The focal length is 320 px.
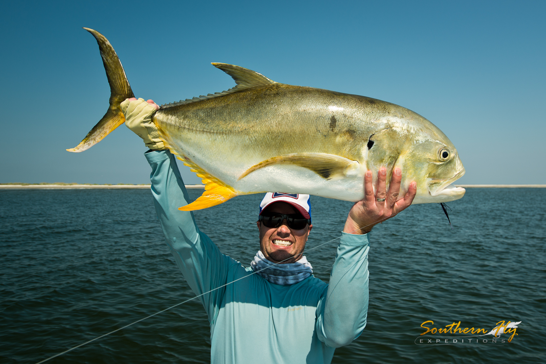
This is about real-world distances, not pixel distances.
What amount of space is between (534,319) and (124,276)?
12852 mm

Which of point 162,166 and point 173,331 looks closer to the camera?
point 162,166

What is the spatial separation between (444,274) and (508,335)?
4412 millimetres

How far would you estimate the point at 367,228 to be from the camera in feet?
6.88

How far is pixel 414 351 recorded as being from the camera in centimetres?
730

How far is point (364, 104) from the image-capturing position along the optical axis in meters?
2.07

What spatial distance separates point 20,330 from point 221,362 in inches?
324

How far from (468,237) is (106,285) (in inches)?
801

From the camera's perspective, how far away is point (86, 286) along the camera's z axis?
10586mm

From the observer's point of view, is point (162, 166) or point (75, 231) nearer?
point (162, 166)

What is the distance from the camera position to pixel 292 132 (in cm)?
204

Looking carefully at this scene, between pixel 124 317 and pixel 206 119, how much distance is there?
809 centimetres

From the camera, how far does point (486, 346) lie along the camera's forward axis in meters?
7.57

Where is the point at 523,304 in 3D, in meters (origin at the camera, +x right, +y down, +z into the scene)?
(7.48, 3.68, 9.59)

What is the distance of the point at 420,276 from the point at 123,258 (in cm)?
1232

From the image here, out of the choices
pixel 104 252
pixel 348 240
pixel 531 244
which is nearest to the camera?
pixel 348 240

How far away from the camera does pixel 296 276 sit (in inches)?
104

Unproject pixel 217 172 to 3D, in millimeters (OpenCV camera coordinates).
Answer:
(-396, -67, 2271)

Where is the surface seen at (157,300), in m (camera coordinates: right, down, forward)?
(-3.44, 3.53, 9.52)

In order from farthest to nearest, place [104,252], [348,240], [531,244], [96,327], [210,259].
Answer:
[531,244], [104,252], [96,327], [210,259], [348,240]

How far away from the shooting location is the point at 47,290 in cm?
1022

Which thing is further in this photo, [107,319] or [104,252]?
[104,252]

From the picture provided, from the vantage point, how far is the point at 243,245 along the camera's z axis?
53.4 feet
